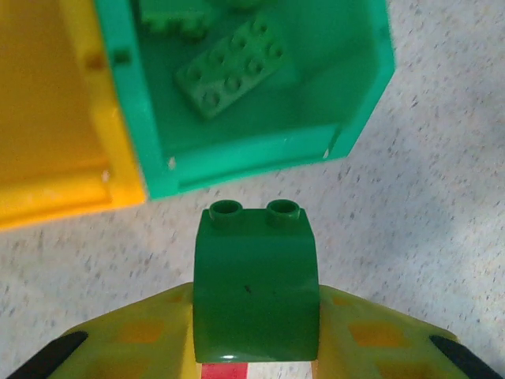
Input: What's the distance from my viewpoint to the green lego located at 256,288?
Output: The depth at the green lego located at 256,288 is 7.7 cm.
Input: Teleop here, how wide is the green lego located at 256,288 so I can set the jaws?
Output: Measured across, the green lego located at 256,288 comes to 3.1 cm.
